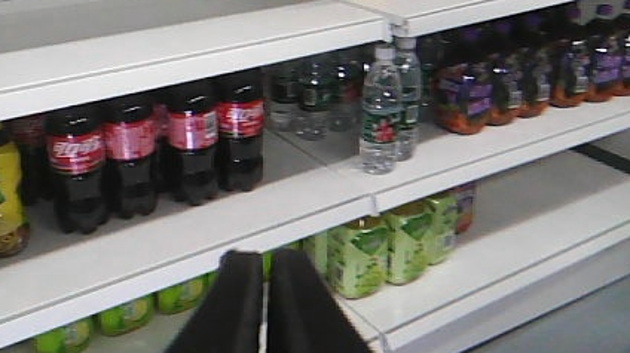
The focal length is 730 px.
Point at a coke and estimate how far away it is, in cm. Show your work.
Position in the image: (239, 159)
Opposite edges: (219, 129), (262, 129)
Apparent size = 262 − 219 = 43 px
Physical size ≈ 6.9 cm
Distance = focal length × physical size / apparent size = 730 × 6.9 / 43 = 117.1 cm
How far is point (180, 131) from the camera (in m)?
1.10
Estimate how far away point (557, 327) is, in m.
1.55
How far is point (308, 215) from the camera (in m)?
1.14
